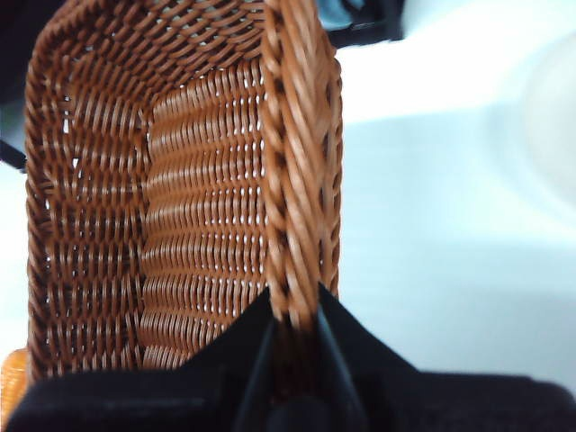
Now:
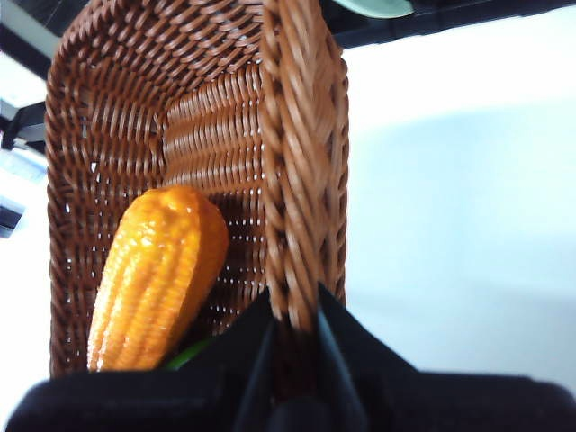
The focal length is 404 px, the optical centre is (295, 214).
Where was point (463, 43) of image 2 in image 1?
hidden
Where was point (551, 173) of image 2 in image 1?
hidden
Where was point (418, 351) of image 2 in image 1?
hidden
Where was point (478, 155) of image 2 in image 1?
hidden
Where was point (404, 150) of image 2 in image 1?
hidden
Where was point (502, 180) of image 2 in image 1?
hidden
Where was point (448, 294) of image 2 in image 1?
hidden
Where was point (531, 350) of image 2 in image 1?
hidden
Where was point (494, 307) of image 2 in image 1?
hidden
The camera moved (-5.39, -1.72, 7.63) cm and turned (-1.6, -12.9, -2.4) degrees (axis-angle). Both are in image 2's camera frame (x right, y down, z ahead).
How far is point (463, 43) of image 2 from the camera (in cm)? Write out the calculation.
In image 1: hidden, so can't triangulate
Depth ≈ 39.5 cm
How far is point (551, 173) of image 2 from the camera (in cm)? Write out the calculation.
In image 1: hidden, so can't triangulate
Depth ≈ 29.4 cm
